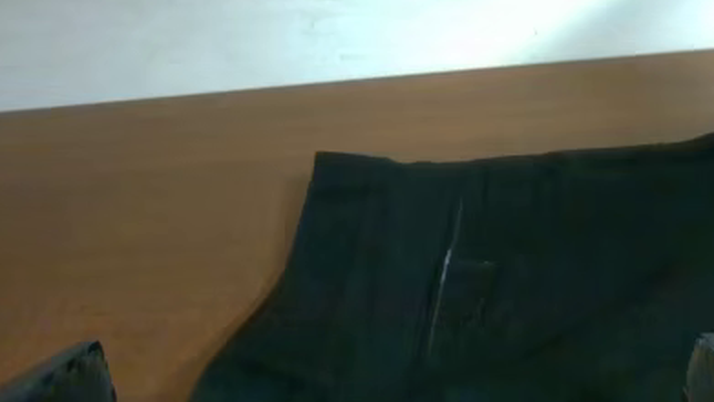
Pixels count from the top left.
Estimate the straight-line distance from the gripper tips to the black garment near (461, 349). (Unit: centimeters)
about 23.1 cm
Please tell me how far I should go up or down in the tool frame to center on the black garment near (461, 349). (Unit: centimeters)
down by 15.6 cm
